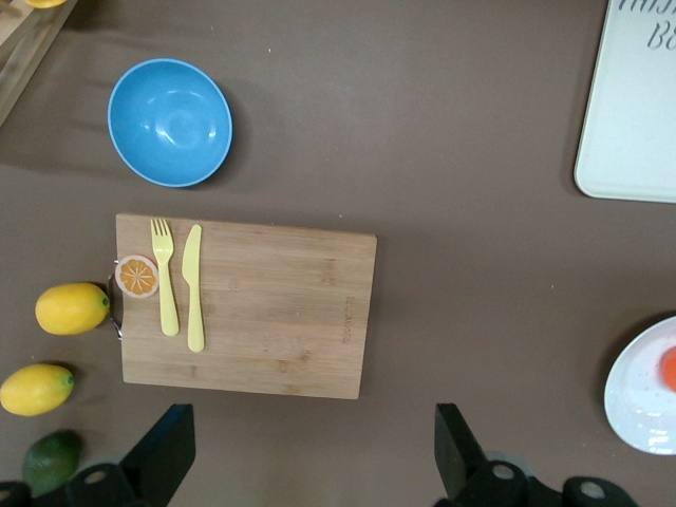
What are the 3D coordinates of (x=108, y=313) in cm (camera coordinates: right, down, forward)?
(-31.5, 7.5, 54.9)

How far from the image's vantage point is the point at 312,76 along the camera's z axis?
487 millimetres

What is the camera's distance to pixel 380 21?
0.474 meters

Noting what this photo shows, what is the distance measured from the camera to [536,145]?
1.686 feet

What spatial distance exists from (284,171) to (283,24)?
6.60 inches

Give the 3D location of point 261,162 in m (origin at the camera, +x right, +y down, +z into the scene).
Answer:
(-0.099, -0.119, 0.509)

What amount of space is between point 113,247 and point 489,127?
0.504 metres

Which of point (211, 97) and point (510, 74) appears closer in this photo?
point (211, 97)

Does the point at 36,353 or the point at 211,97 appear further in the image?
the point at 36,353

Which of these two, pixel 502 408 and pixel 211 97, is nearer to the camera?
pixel 211 97

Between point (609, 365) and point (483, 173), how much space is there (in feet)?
1.142

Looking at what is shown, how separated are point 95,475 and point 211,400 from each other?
523 millimetres

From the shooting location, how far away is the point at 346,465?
622 mm

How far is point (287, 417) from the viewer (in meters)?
0.598

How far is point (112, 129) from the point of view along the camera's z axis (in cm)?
44.3

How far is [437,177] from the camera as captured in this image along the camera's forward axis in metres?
0.520

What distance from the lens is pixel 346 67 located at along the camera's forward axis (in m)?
0.485

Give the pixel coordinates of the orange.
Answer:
[670, 367]
